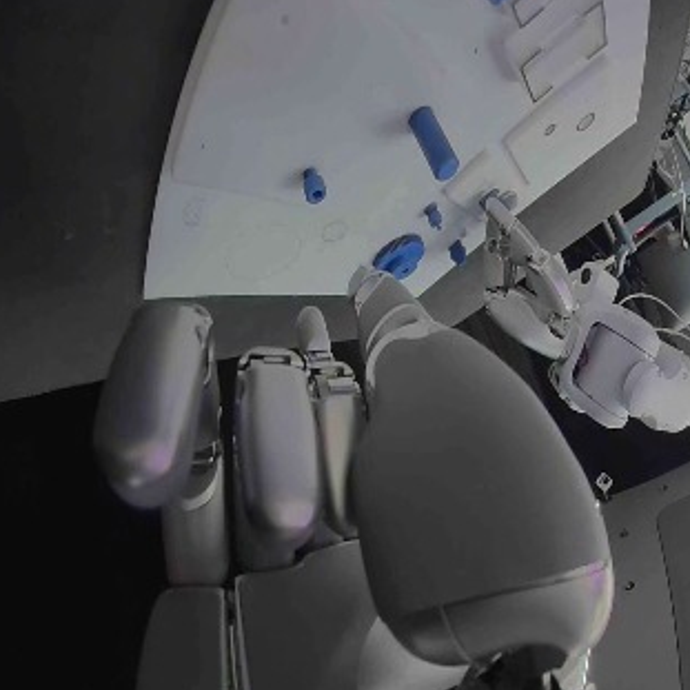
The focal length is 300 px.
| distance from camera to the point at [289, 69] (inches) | 4.4 |
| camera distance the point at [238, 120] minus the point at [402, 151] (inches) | -2.3 |
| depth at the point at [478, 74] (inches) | 5.9 |
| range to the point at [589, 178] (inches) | 12.7 |
